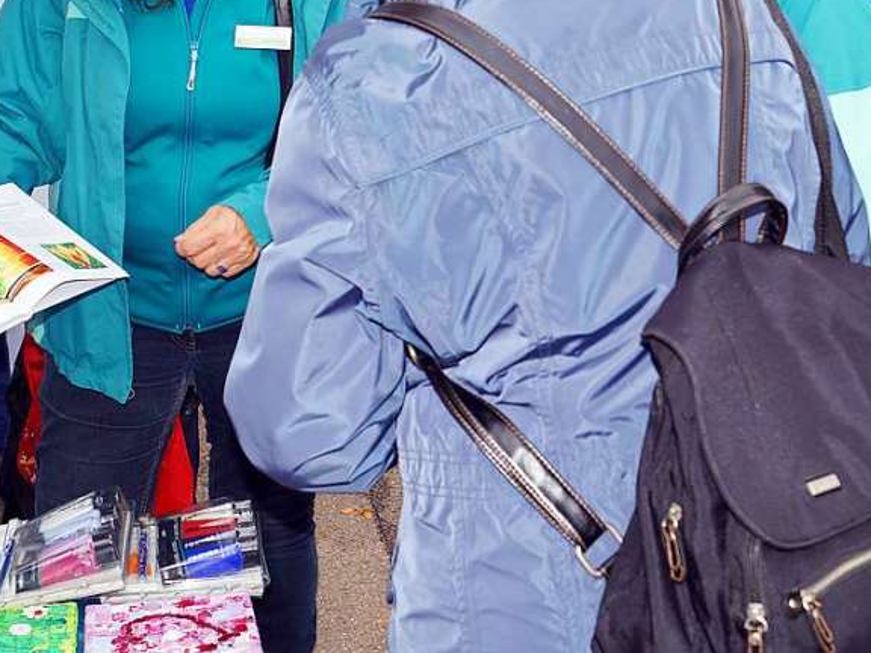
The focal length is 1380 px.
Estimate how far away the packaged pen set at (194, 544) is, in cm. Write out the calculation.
Endpoints: (127, 546), (262, 549)
Real span ≈ 21.0 cm
Span in the image = sqrt((262 - 127)^2 + (549 - 546)^2) = 135 px
Distance = focal length * real span / span in the image = 1380 * 21.0 / 135 = 214.7 cm
